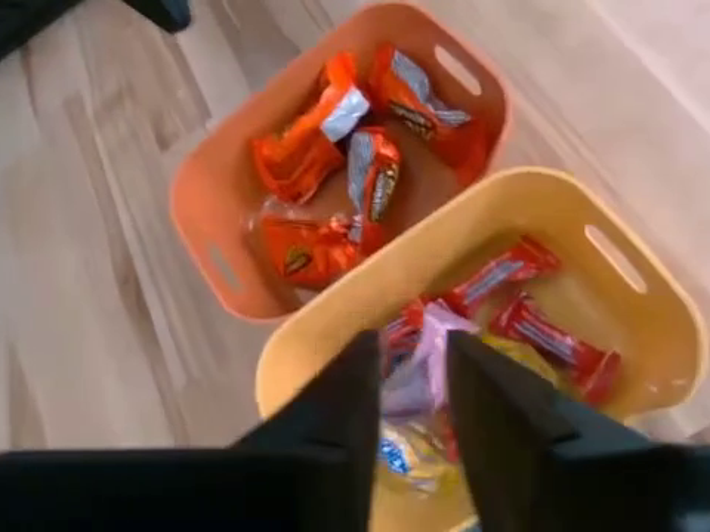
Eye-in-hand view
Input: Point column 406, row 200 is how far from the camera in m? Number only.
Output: 0.258
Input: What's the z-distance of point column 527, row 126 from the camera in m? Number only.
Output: 0.256
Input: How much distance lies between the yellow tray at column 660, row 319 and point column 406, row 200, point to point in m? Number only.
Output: 0.133
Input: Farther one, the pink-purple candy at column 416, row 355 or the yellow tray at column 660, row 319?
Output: pink-purple candy
